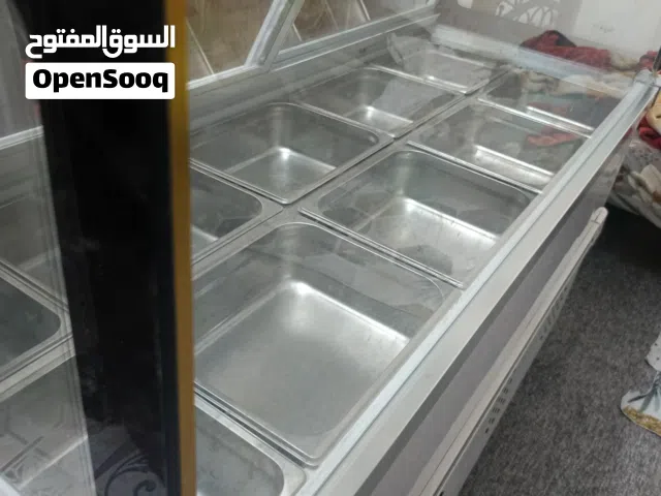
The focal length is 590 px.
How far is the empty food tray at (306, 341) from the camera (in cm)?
70.6
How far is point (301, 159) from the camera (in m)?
1.004
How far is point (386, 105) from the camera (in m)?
1.235
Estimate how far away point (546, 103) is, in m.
1.355
